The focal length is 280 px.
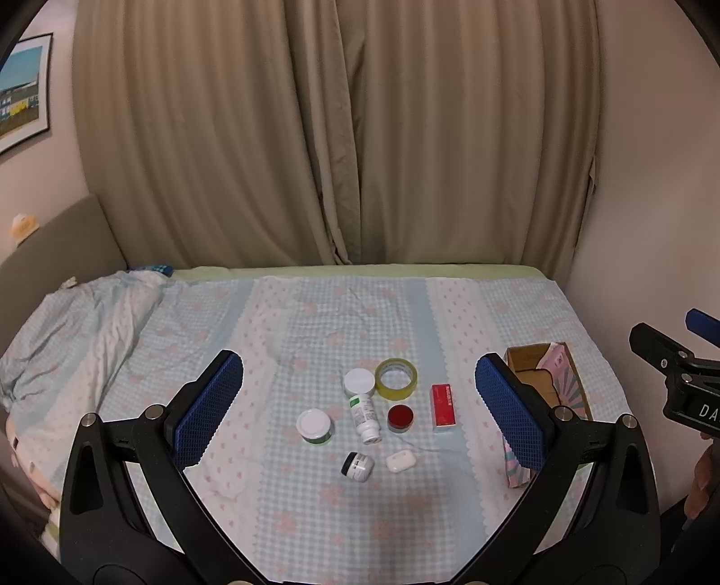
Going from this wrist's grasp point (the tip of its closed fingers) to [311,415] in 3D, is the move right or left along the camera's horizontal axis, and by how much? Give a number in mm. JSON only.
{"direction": "left", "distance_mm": 99}

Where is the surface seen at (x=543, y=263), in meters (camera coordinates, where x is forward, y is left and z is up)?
(1.054, -0.830, 0.073)

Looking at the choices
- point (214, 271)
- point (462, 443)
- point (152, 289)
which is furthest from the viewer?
point (214, 271)

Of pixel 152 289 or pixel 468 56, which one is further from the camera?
pixel 152 289

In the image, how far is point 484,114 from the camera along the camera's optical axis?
683 mm

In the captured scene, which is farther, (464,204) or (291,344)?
(464,204)

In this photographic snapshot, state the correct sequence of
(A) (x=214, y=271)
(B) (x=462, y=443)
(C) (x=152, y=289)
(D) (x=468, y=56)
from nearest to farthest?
(B) (x=462, y=443)
(D) (x=468, y=56)
(C) (x=152, y=289)
(A) (x=214, y=271)

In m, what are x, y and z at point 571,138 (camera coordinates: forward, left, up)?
(0.712, -0.796, 0.529)

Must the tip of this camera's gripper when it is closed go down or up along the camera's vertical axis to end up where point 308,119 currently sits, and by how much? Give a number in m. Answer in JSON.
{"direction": "up", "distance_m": 0.504}

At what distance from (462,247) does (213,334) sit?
35.70 inches

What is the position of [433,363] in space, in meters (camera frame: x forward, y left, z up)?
(0.677, -0.191, -0.218)

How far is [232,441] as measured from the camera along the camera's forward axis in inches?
19.87

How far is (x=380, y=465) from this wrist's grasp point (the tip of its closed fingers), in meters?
0.502

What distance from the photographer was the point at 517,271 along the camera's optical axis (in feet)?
3.080

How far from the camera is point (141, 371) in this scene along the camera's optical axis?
620 mm

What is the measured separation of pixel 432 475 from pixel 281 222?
88.4cm

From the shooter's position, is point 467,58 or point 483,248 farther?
point 483,248

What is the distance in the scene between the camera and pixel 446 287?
2.903ft

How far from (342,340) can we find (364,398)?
212 mm

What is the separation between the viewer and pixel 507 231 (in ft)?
3.176

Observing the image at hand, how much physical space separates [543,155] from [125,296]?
1.627 m

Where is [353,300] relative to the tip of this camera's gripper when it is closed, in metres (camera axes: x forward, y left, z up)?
(0.734, 0.020, -0.032)

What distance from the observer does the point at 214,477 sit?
422 millimetres

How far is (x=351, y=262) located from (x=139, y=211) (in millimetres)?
927

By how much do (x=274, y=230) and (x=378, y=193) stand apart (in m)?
0.390

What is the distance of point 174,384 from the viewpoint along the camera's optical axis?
0.601m

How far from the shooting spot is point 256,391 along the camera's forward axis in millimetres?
622
